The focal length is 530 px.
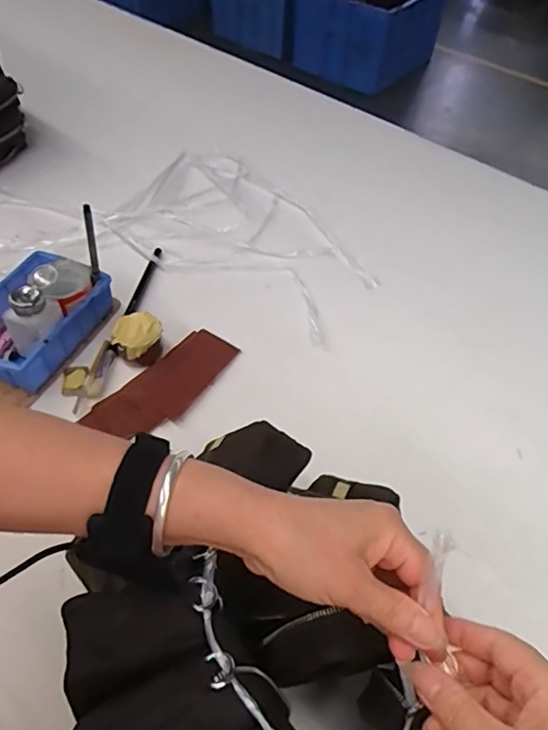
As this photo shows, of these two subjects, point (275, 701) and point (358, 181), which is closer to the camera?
point (275, 701)

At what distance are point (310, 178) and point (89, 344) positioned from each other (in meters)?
0.936

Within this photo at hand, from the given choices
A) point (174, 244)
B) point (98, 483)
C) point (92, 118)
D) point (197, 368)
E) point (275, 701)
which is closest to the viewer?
point (98, 483)

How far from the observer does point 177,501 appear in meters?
0.286

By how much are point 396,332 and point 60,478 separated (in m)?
0.586

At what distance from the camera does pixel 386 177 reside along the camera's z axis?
1.364 meters

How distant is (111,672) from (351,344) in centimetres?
52.6

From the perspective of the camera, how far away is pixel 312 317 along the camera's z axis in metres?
0.786

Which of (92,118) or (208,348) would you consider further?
(92,118)

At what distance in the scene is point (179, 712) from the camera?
0.310 metres

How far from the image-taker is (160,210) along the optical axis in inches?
36.89

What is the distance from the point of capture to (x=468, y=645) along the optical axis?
11.55 inches

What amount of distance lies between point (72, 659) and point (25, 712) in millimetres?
236

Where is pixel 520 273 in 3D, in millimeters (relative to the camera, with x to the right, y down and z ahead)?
(484, -180, 1032)

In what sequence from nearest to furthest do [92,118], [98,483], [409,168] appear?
[98,483]
[92,118]
[409,168]

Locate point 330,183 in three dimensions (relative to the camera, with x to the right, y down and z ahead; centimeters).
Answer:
(15.4, -49.6, 143.6)

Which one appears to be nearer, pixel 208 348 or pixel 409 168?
pixel 208 348

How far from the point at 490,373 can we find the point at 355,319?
0.211 meters

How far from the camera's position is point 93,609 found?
0.347 metres

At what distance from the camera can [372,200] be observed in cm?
137.2

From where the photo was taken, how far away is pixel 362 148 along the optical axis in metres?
1.398

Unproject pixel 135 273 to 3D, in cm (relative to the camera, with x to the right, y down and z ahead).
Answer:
(-21.7, -14.3, 82.1)

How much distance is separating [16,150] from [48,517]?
3.234 ft
